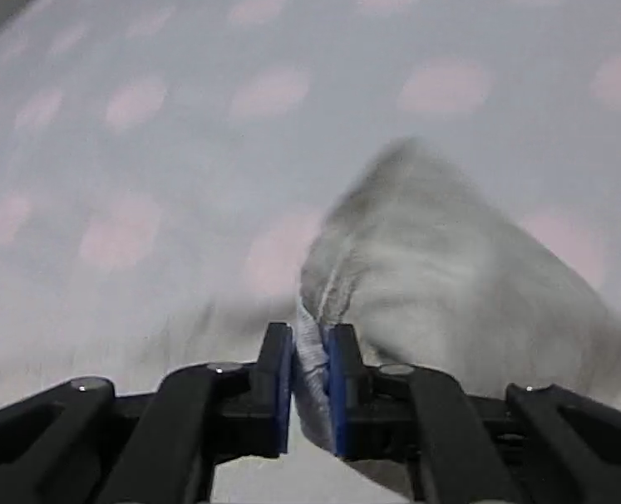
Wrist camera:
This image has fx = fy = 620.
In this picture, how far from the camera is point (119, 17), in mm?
734
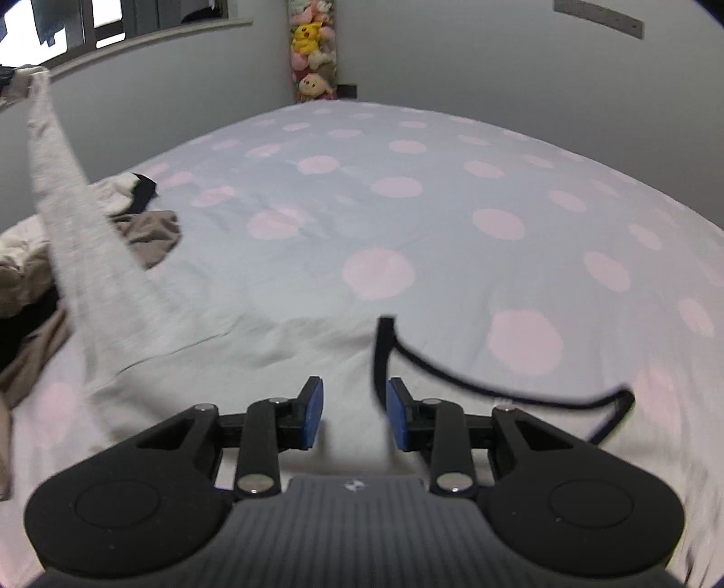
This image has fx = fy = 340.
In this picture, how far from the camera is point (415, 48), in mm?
1302
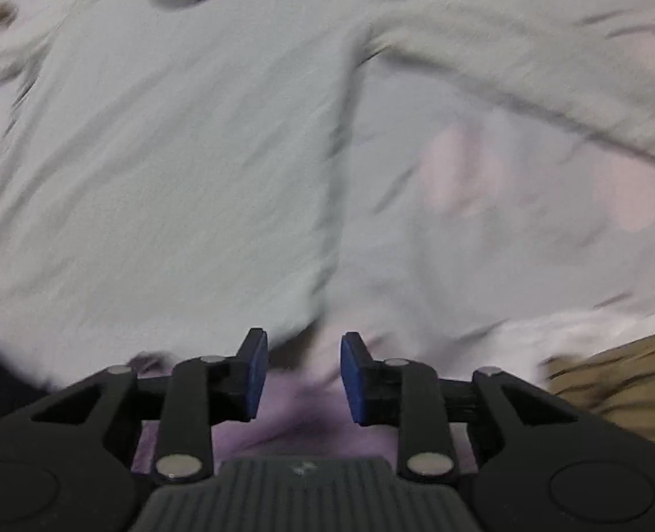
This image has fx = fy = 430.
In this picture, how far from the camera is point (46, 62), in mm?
409
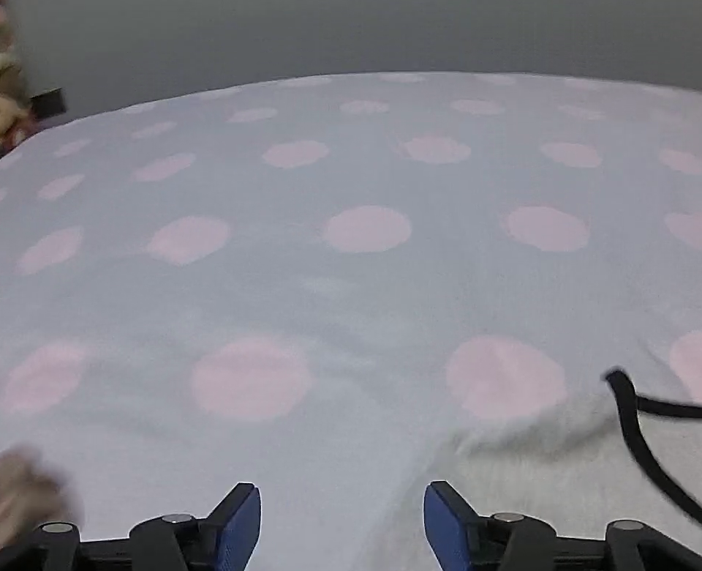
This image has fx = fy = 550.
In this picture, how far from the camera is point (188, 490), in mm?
244
